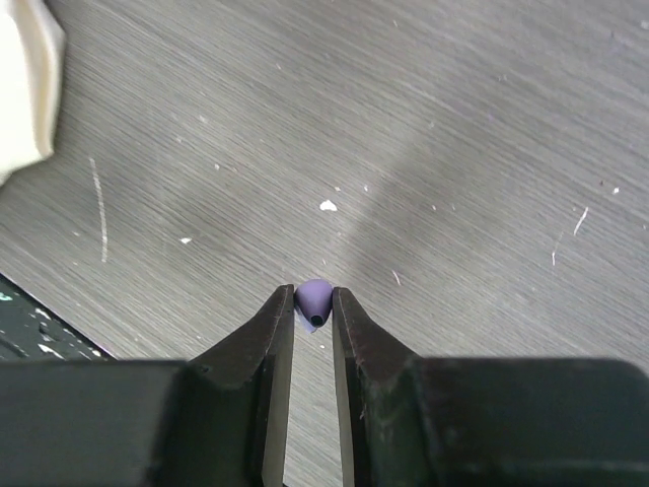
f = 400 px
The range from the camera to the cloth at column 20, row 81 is 0.26 m.
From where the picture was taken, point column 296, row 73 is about 0.26 m away.
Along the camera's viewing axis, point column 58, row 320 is 0.32 m out.
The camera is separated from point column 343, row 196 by 0.26 m.
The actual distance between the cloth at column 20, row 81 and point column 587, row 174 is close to 0.36 m.
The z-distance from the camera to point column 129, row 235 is 0.30 m.
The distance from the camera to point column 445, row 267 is 0.25 m.
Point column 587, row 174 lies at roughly 0.23 m from the camera.
